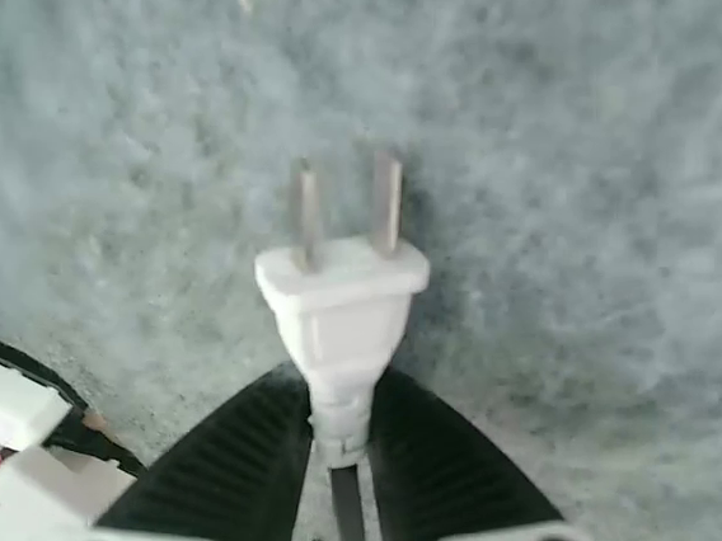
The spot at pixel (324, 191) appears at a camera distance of 4 in.
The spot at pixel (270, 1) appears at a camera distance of 3 in.
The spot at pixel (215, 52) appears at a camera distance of 3 in.
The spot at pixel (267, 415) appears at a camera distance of 4 in.
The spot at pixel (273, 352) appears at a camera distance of 5 in.
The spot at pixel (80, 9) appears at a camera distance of 3 in.
